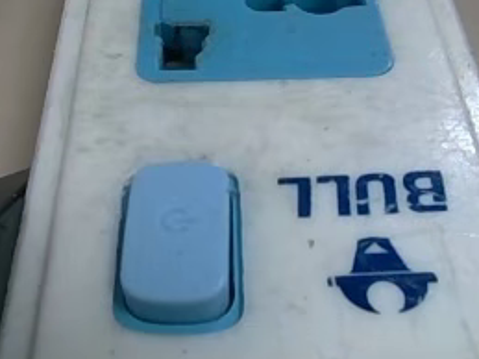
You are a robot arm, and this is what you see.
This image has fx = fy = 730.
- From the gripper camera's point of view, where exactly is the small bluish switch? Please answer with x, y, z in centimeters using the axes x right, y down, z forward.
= (-0.1, 0.7, 7.5)
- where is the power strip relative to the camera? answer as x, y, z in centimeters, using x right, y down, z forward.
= (0.9, 1.6, 7.0)
